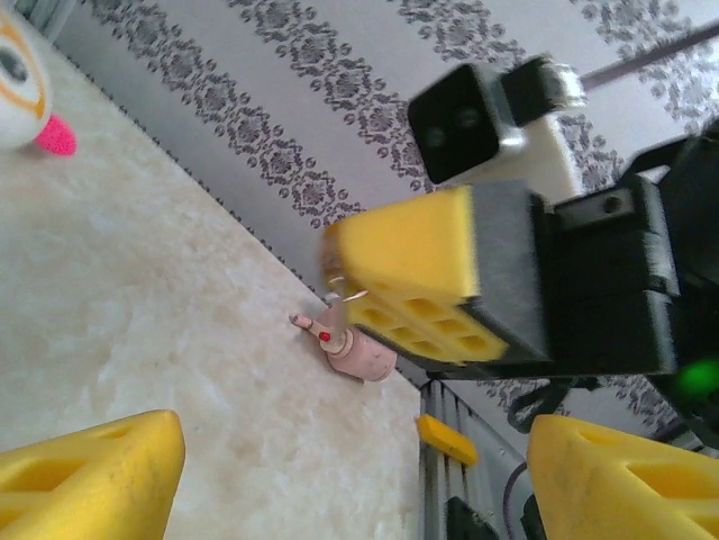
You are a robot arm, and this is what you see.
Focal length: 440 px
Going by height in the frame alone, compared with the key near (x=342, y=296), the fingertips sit lower.
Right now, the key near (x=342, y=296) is 46 mm from the gripper tips.
